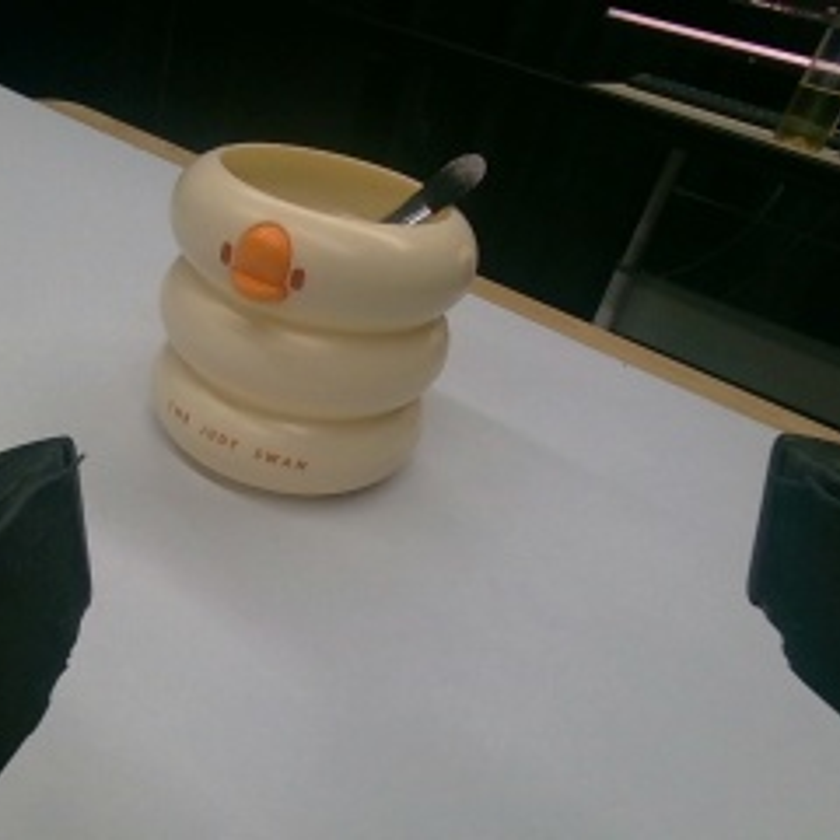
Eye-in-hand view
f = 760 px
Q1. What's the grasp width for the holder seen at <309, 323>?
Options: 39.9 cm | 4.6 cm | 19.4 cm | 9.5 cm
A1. 9.5 cm

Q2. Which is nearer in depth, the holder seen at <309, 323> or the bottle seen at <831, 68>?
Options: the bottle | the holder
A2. the holder

